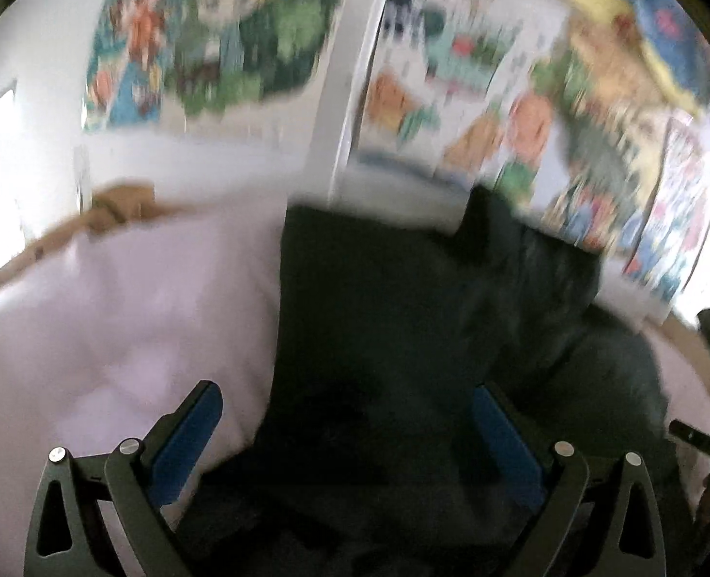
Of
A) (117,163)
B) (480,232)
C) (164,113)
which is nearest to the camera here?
(480,232)

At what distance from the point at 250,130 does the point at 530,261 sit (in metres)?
0.390

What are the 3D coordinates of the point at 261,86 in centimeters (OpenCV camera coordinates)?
(-12.2, -27.2, 31.5)

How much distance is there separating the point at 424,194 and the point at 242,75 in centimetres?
30.2

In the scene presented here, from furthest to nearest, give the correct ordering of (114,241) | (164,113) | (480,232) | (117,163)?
(117,163), (164,113), (480,232), (114,241)

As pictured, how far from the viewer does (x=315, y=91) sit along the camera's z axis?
1.040 ft

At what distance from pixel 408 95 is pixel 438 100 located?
0.124 feet

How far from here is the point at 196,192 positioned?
39.2cm

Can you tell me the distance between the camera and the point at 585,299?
29.8 cm

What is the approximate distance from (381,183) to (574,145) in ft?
0.999

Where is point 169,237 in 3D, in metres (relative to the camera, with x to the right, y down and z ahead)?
(-0.131, -0.038, 0.179)

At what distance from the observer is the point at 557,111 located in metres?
0.289

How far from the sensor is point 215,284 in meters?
0.161

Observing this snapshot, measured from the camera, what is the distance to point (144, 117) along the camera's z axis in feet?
1.086

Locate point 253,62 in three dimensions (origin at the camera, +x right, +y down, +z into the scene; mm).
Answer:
(-133, -309, 297)

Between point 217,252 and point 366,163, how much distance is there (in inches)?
9.81

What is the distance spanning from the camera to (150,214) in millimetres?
353

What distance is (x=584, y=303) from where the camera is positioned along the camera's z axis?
0.297 meters

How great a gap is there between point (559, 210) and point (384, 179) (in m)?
0.274

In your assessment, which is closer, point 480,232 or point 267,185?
point 480,232

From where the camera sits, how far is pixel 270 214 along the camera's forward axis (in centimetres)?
24.7

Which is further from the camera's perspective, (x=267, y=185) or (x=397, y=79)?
(x=267, y=185)
